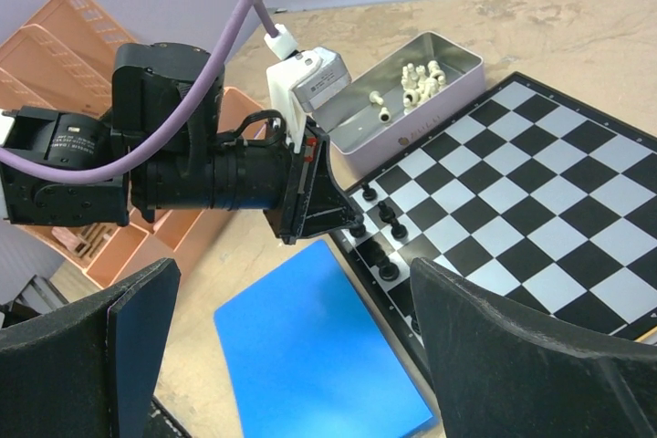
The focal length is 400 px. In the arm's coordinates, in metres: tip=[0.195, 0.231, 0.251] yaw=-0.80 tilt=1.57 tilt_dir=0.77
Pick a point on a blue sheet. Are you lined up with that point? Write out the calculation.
Blue sheet: at (320, 380)
Spot straight below the gripper: (425, 404)
Error right in the image ≈ -0.090 m
Error up in the image ≈ 0.033 m
Image right, in the arm's axes = (cos(yaw), sin(yaw)) = (cos(-0.80), sin(-0.80)) = (0.697, -0.717)
Image up, in the arm's axes = (-sin(yaw), cos(yaw)) = (0.717, 0.697)
Move = error right · image right + error up · image up = -0.090 · (0.697, -0.717) + 0.033 · (0.717, 0.697) = (-0.039, 0.088) m
Target = tip + move = (0.195, 0.231) + (-0.039, 0.088) = (0.156, 0.319) m
Distance to move = √((-0.039)² + 0.088²) = 0.096 m
Lined up (within 0.02 m)? 0.096 ≥ 0.02, so no
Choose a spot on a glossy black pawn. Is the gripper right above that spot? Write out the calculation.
Glossy black pawn: at (369, 192)
Spot straight below the gripper: (425, 404)
Error right in the image ≈ -0.014 m
Error up in the image ≈ 0.221 m
Image right, in the arm's axes = (cos(yaw), sin(yaw)) = (cos(-0.80), sin(-0.80)) = (0.697, -0.717)
Image up, in the arm's axes = (-sin(yaw), cos(yaw)) = (0.717, 0.697)
Move = error right · image right + error up · image up = -0.014 · (0.697, -0.717) + 0.221 · (0.717, 0.697) = (0.149, 0.164) m
Target = tip + move = (0.195, 0.231) + (0.149, 0.164) = (0.344, 0.395) m
Distance to move = √(0.149² + 0.164²) = 0.222 m
Lined up (within 0.02 m)? 0.222 ≥ 0.02, so no
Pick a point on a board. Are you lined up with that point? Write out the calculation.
Board: at (527, 193)
Spot straight below the gripper: (425, 404)
Error right in the image ≈ 0.130 m
Error up in the image ≈ 0.167 m
Image right, in the arm's axes = (cos(yaw), sin(yaw)) = (cos(-0.80), sin(-0.80)) = (0.697, -0.717)
Image up, in the arm's axes = (-sin(yaw), cos(yaw)) = (0.717, 0.697)
Move = error right · image right + error up · image up = 0.130 · (0.697, -0.717) + 0.167 · (0.717, 0.697) = (0.210, 0.023) m
Target = tip + move = (0.195, 0.231) + (0.210, 0.023) = (0.405, 0.254) m
Distance to move = √(0.210² + 0.023²) = 0.211 m
Lined up (within 0.02 m)? 0.211 ≥ 0.02, so no
